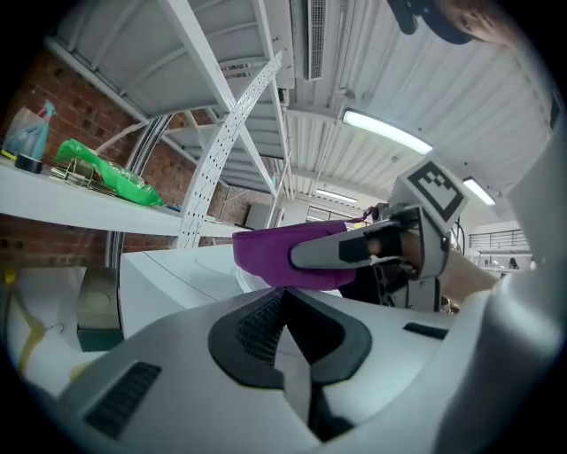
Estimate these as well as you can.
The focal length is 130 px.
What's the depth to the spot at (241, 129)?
46 cm.
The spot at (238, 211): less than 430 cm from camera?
Yes.
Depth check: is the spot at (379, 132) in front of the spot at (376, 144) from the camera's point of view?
Yes.
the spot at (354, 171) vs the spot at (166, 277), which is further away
The spot at (354, 171).
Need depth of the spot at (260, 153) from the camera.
139 cm.
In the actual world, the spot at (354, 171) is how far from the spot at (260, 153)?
240 cm.
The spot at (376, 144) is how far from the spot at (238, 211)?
256 cm.
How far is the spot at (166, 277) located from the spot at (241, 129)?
56 cm.
